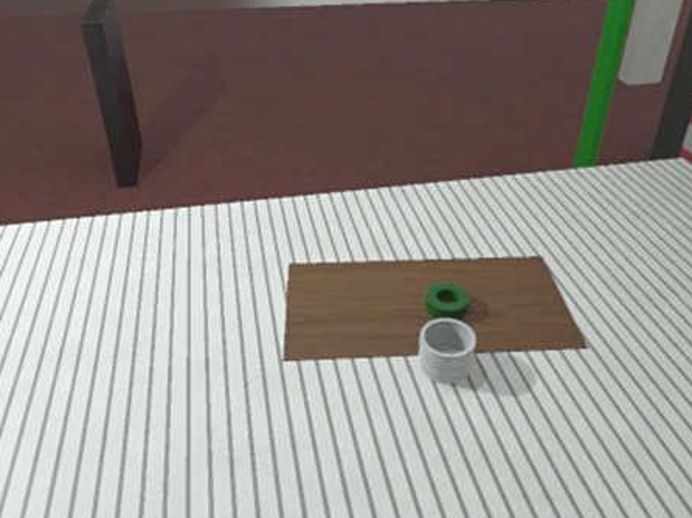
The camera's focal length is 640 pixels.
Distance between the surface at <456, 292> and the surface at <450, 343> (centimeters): 9.6
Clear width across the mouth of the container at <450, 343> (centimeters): 5.8
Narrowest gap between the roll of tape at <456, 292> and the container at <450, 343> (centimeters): 4.9
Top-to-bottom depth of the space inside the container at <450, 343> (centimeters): 4.1
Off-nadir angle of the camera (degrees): 54
